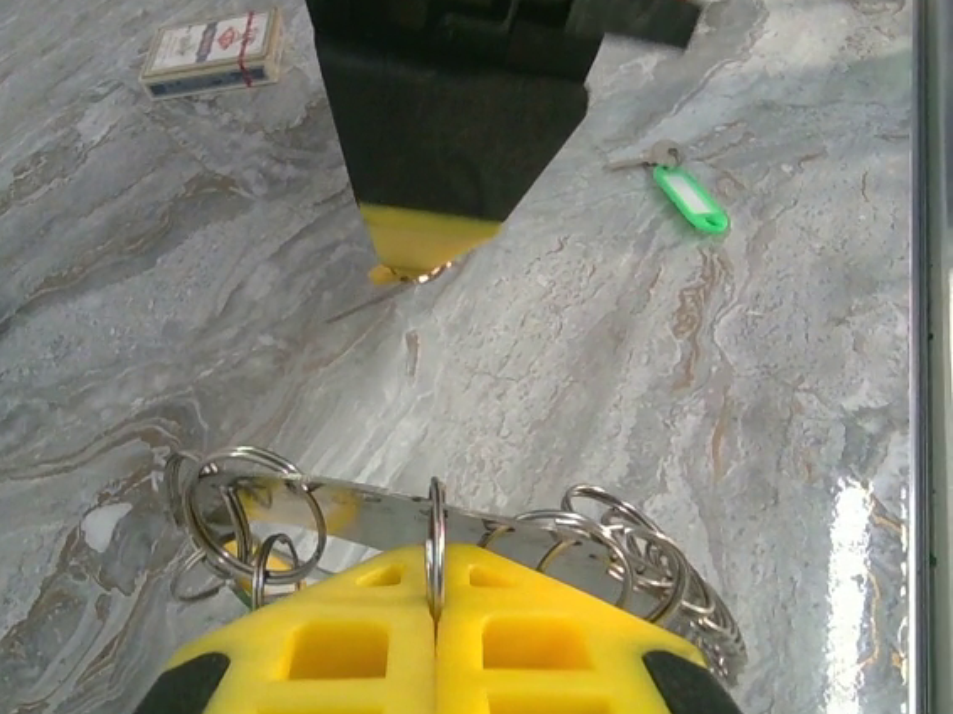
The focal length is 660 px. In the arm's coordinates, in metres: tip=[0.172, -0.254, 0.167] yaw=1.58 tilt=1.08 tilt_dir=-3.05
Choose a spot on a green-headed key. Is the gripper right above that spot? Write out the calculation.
Green-headed key: at (687, 202)
Spot straight below the gripper: (506, 711)
Offset right in the picture ≈ 0.101 m
Offset up in the picture ≈ 0.206 m
Picture right, in the arm's axes = (cos(yaw), sin(yaw)) = (cos(1.58), sin(1.58)) = (-0.009, 1.000)
Picture up, in the arm's axes = (-sin(yaw), cos(yaw)) = (-1.000, -0.009)
Move = offset right × picture right + offset up × picture up = 0.101 × (-0.009, 1.000) + 0.206 × (-1.000, -0.009) = (-0.207, 0.099) m
New position = tip + move = (0.172, -0.254) + (-0.207, 0.099) = (-0.035, -0.155) m
Length of the move = √((-0.207)² + 0.099²) = 0.229 m
Lined up (within 0.02 m)? 0.229 ≥ 0.02, so no
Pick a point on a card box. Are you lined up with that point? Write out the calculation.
Card box: at (214, 54)
Spot straight below the gripper: (506, 711)
Offset right in the picture ≈ -0.159 m
Offset up in the picture ≈ 0.370 m
Picture right, in the arm's axes = (cos(yaw), sin(yaw)) = (cos(1.58), sin(1.58)) = (-0.009, 1.000)
Picture up, in the arm's axes = (-sin(yaw), cos(yaw)) = (-1.000, -0.009)
Move = offset right × picture right + offset up × picture up = -0.159 × (-0.009, 1.000) + 0.370 × (-1.000, -0.009) = (-0.369, -0.162) m
New position = tip + move = (0.172, -0.254) + (-0.369, -0.162) = (-0.197, -0.416) m
Length of the move = √((-0.369)² + (-0.162)²) = 0.403 m
Lined up (within 0.02 m)? 0.403 ≥ 0.02, so no
